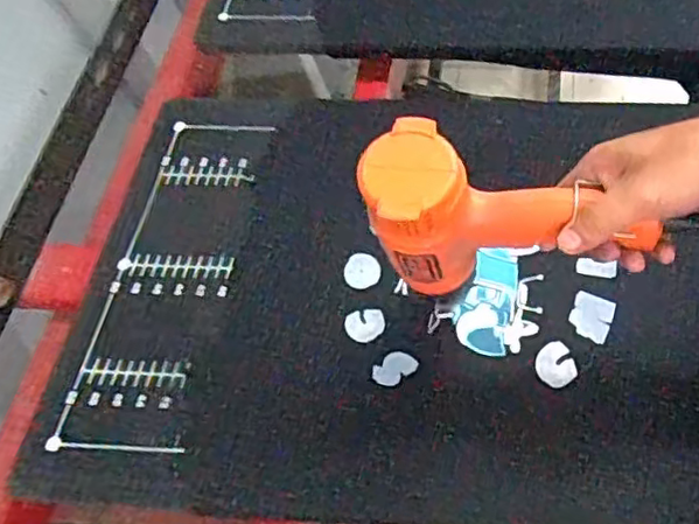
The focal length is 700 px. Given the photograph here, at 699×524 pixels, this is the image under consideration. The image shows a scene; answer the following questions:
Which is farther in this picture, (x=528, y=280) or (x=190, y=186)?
(x=190, y=186)

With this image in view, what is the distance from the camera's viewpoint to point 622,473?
0.526 metres

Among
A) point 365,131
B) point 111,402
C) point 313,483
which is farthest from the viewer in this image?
point 365,131

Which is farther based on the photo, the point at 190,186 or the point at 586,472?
the point at 190,186

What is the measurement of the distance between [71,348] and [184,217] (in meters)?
0.146

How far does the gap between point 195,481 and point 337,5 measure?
535mm

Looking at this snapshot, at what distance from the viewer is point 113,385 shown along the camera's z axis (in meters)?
0.675

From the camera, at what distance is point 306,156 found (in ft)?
2.423

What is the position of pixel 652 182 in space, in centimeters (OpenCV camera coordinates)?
(17.2, -4.4, 37.2)

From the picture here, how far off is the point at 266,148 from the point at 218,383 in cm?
24.5

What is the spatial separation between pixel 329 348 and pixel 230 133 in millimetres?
275

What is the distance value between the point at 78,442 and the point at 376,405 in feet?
0.793

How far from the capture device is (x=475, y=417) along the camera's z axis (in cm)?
57.8

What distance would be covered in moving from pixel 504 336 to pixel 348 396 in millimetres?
138

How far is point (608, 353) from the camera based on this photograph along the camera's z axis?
1.856 ft

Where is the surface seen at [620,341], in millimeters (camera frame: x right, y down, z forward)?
(228, 68, 567)

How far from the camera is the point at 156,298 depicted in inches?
27.74

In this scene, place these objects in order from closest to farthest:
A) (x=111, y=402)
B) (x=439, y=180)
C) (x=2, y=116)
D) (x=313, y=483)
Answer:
1. (x=439, y=180)
2. (x=313, y=483)
3. (x=111, y=402)
4. (x=2, y=116)

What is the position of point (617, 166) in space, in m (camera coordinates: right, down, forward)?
(0.161, -0.057, 0.396)

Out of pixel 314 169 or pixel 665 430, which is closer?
pixel 665 430

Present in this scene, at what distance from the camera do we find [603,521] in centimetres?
52.5

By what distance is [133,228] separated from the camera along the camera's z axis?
75.0cm

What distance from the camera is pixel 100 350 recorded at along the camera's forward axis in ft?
2.285
